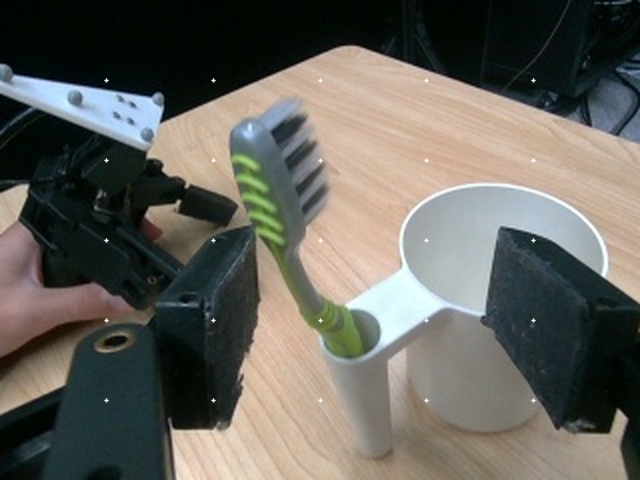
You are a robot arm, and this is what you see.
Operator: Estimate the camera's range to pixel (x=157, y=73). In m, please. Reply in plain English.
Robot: I'd say 1.136 m.
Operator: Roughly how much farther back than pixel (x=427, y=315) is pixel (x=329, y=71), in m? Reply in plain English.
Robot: About 0.393 m further away.
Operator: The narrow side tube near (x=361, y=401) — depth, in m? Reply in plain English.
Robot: Around 0.165 m.
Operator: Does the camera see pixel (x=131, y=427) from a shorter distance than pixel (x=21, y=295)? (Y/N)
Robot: Y.
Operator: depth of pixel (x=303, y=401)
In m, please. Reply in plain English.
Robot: 0.236 m or so.
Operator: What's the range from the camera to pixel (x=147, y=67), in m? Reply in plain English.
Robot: Depth: 1.115 m.
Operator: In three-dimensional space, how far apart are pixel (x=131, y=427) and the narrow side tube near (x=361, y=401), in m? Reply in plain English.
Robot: The distance is about 0.125 m.
